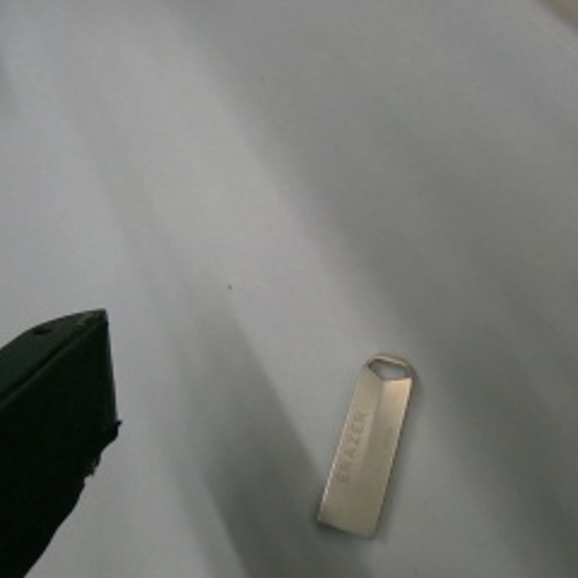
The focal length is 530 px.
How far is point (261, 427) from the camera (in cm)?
12.0
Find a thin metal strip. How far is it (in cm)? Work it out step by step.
Position in the image: (367, 449)
Endpoints: (344, 531), (392, 357)
Apparent size = √((392 - 344)² + (531 - 357)²) = 180 px
Actual size ≈ 3.9 cm
Depth = focal length × actual size / apparent size = 530 × 3.9 / 180 = 11.5 cm
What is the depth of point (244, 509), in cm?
11.3
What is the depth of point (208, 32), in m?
0.18
